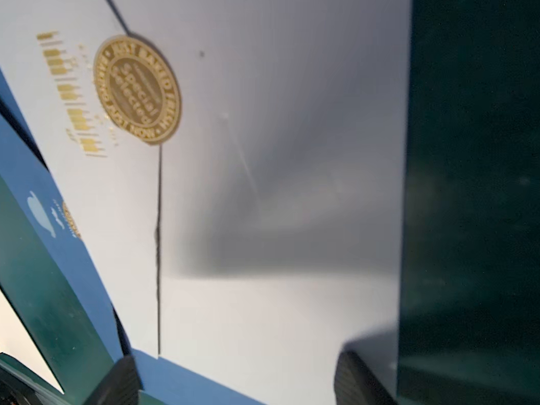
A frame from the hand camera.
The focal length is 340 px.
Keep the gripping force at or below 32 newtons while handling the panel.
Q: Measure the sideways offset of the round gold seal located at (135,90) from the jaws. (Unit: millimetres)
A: Left 25 mm
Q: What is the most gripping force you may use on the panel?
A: 32 newtons
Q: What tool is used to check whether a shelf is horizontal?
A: A spirit level
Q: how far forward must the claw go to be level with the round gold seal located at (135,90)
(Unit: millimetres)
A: 26 mm
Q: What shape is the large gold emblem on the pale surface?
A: Round
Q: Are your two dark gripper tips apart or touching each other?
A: They are apart
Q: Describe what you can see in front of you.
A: A flat, pale silver or white panel fills much of the view, with a gold emblem and some gold markings near its upper left. A blue surface with a pale apple-shaped logo shows beside it, and dark green areas lie at the sides. Dark tips of your gripper show along the bottom edge.
